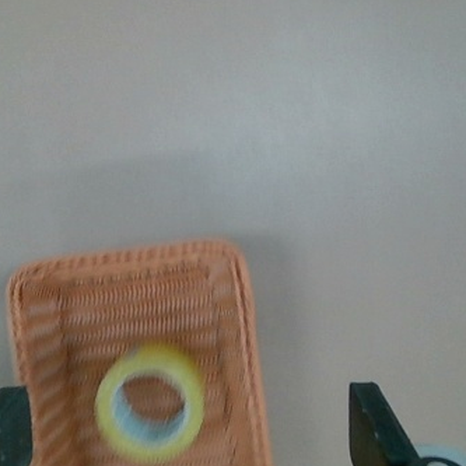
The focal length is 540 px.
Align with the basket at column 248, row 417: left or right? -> right
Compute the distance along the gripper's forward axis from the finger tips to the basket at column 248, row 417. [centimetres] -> 36.9 centimetres
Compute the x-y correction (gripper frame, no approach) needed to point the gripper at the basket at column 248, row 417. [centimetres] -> 3.7 centimetres right, 21.2 centimetres down
